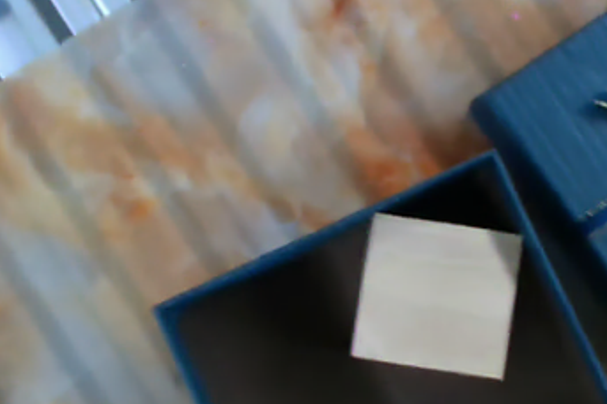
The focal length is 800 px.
1. Set the gripper width for the square block located at (x=441, y=266): how wide is it?
Options: 60 mm | 109 mm
60 mm
2. In this picture, how far from the camera is the square block located at (x=441, y=266)?
Options: 315 mm | 500 mm | 198 mm | 794 mm
315 mm
